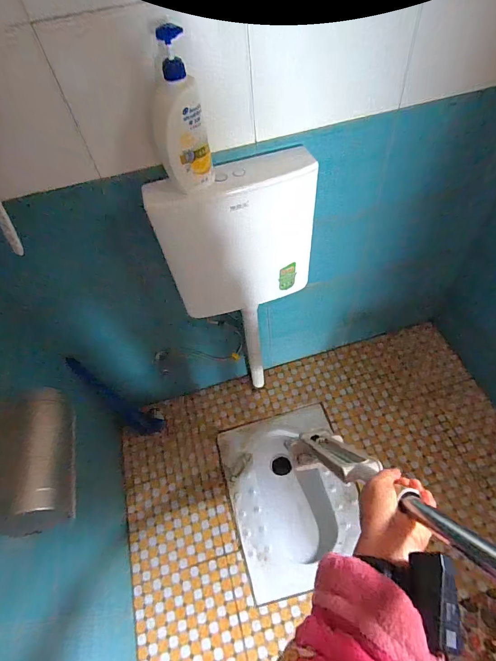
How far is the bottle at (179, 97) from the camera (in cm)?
63.1
